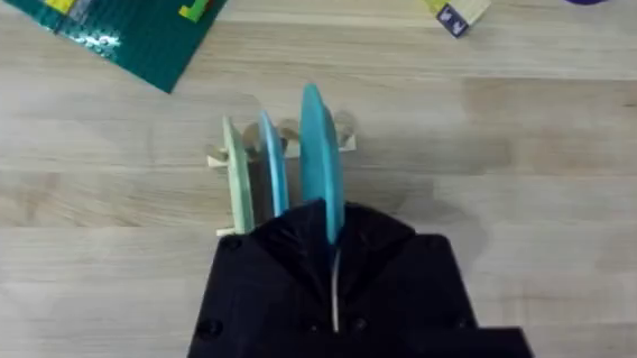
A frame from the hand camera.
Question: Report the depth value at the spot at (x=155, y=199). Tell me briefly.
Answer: Seen from the camera, the spot at (x=155, y=199) lies at a depth of 0.356 metres.

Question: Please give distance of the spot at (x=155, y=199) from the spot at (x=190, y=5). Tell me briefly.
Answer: As the crow flies, the spot at (x=155, y=199) to the spot at (x=190, y=5) is 0.173 metres.

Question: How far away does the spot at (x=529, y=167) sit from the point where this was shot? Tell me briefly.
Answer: The spot at (x=529, y=167) sits 0.377 metres from the camera.

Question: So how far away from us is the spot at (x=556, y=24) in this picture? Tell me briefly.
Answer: The camera is separated from the spot at (x=556, y=24) by 0.388 metres.

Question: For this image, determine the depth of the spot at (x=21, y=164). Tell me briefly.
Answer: Measured from the camera, the spot at (x=21, y=164) is 0.352 metres away.

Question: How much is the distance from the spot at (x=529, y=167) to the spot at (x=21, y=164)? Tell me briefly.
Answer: Straight-line distance, the spot at (x=529, y=167) to the spot at (x=21, y=164): 0.447 metres.

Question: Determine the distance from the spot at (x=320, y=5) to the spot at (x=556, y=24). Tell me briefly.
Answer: The spot at (x=556, y=24) lies at a distance from the spot at (x=320, y=5) of about 0.228 metres.

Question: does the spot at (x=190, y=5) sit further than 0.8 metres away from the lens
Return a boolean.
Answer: False

